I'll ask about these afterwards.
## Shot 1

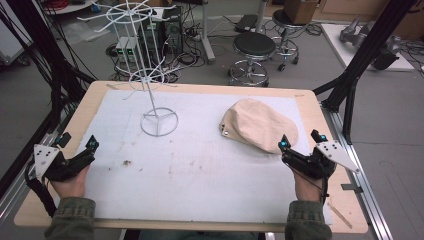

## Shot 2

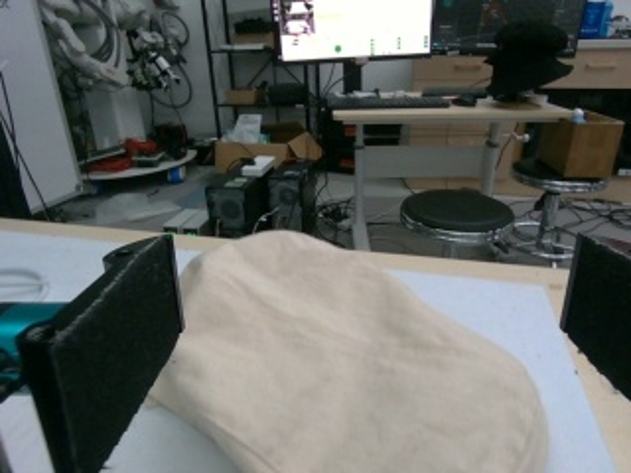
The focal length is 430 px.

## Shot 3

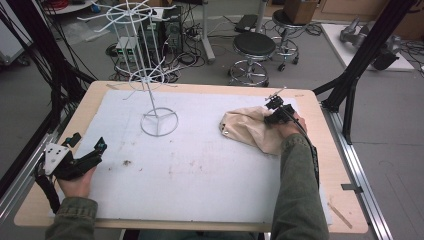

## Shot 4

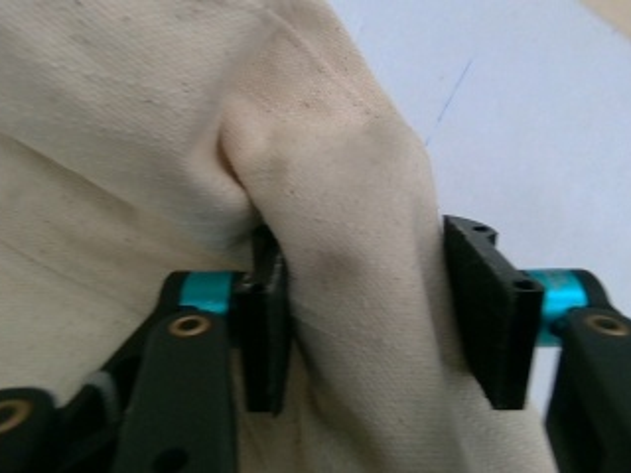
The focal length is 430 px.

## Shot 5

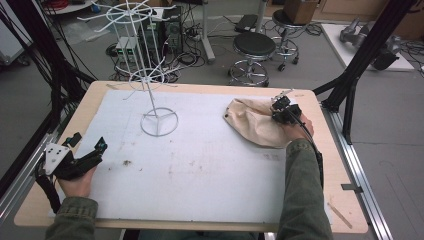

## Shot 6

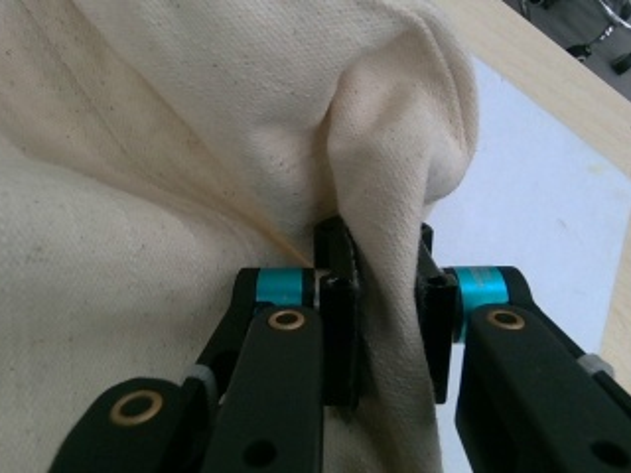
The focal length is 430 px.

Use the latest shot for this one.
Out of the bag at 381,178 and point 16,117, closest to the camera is the bag at 381,178.
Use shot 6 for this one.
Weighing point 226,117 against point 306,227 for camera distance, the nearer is point 226,117.
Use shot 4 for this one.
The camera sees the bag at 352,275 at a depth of 8.2 cm.
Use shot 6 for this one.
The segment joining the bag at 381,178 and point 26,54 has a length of 12.1 cm.
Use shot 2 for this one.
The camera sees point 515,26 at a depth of 137.4 cm.
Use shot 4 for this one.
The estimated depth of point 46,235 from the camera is 9.8 cm.
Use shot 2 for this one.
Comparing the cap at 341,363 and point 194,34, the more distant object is point 194,34.
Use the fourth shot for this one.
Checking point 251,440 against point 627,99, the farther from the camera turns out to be point 627,99.
